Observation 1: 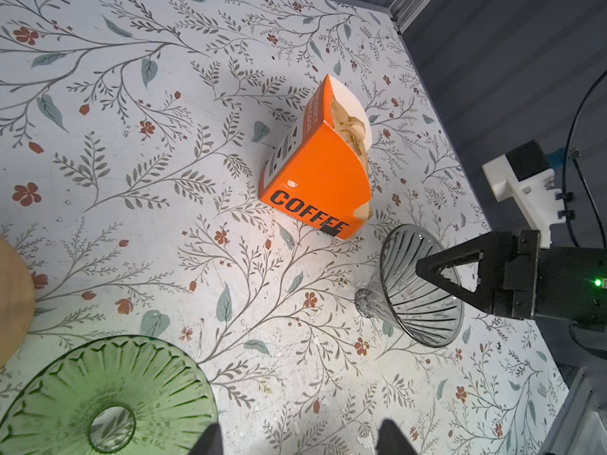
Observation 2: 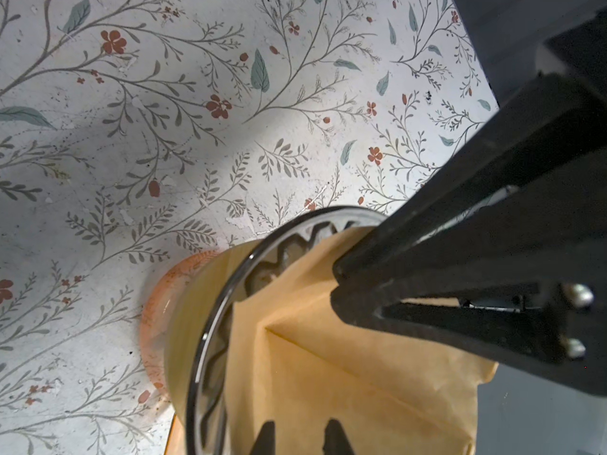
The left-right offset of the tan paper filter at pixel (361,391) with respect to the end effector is 28mm right.
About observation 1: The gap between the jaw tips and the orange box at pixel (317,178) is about 228mm.
